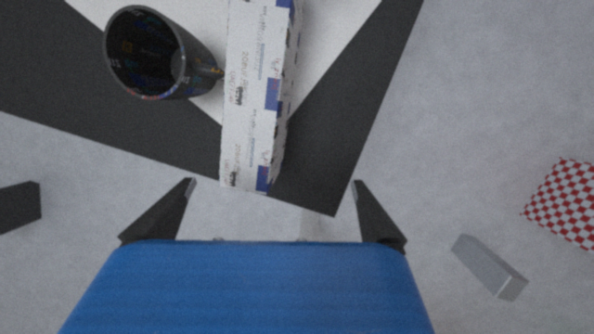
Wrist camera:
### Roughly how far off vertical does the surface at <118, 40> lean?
1 degree

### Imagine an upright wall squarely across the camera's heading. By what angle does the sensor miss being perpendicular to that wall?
17 degrees

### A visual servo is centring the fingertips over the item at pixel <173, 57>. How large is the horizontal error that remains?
15.0 cm

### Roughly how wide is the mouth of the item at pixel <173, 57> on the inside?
6.8 cm

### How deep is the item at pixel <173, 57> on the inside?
7.7 cm

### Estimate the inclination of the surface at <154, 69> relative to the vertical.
7 degrees

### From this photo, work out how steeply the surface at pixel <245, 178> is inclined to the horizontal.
0 degrees

